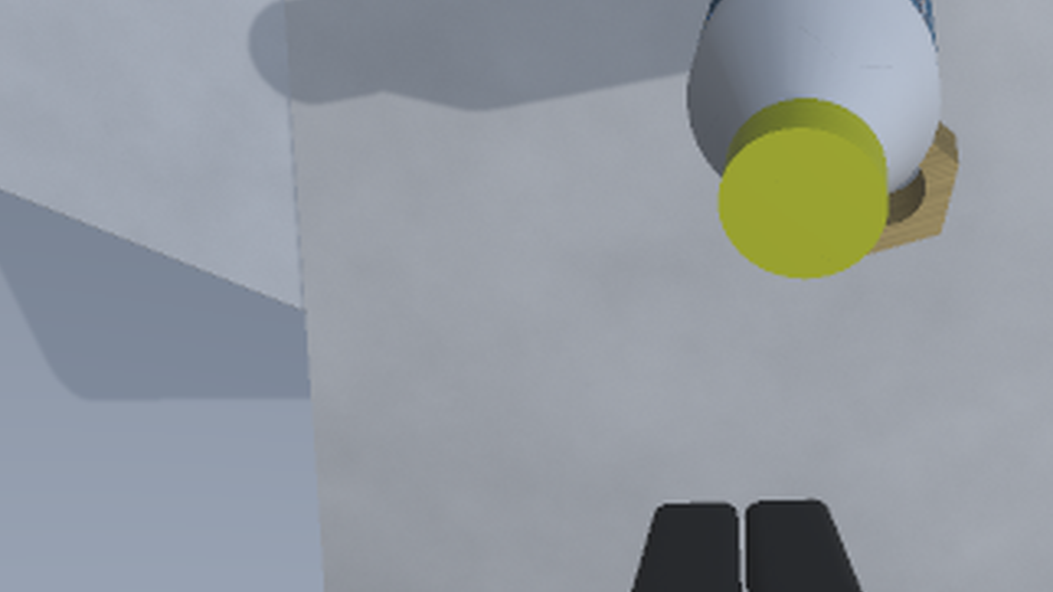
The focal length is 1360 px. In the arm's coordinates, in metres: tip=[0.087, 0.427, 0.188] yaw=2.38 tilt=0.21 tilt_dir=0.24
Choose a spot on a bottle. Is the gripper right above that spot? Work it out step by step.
Bottle: at (815, 67)
Where the gripper would land: (790, 175)
Offset right in the picture ≈ 0.003 m
Offset up in the picture ≈ 0.011 m
Picture right, in the arm's axes = (cos(yaw), sin(yaw)) = (cos(2.38), sin(2.38)) = (-0.724, 0.690)
Picture up, in the arm's axes = (-sin(yaw), cos(yaw)) = (-0.690, -0.724)
Move = offset right × picture right + offset up × picture up = 0.003 × (-0.724, 0.690) + 0.011 × (-0.690, -0.724) = (-0.010, -0.006) m
Target = tip + move = (0.087, 0.427) + (-0.010, -0.006) = (0.077, 0.421) m
Length of the move = √((-0.010)² + (-0.006)²) = 0.012 m
Lined up (within 0.02 m)? 0.012 < 0.02, so yes
